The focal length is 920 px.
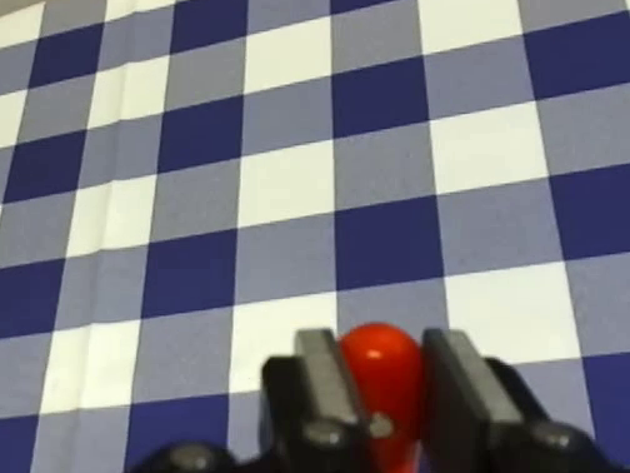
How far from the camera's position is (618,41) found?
0.410 metres

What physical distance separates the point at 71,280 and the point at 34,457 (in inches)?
3.38

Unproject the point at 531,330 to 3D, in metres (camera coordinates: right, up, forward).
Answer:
(0.078, -0.035, 0.343)

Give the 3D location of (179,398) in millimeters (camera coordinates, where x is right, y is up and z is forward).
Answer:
(-55, -65, 364)

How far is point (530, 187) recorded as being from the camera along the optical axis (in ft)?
1.244

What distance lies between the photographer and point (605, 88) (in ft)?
1.305

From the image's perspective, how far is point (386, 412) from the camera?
0.545 ft

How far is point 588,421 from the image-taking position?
319 millimetres

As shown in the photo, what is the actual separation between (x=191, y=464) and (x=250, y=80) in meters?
0.357

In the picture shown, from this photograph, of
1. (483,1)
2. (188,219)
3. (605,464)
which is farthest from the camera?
(483,1)

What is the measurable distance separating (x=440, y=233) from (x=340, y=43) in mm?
126

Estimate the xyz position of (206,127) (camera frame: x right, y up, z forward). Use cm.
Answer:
(-5.3, 5.3, 44.7)

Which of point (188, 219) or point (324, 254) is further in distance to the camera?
point (188, 219)

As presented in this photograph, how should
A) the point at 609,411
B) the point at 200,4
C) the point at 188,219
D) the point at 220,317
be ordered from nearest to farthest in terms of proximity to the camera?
the point at 609,411 < the point at 220,317 < the point at 188,219 < the point at 200,4

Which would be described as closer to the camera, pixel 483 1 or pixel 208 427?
pixel 208 427

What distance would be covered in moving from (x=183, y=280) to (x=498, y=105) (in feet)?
0.507

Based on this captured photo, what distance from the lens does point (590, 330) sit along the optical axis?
0.338 meters

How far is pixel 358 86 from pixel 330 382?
0.302m

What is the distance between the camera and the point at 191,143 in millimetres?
443

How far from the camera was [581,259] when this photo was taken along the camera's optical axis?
35.5 centimetres

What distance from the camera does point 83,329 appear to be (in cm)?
39.5

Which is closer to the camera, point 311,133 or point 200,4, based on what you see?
point 311,133

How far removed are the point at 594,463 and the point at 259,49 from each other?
0.369m
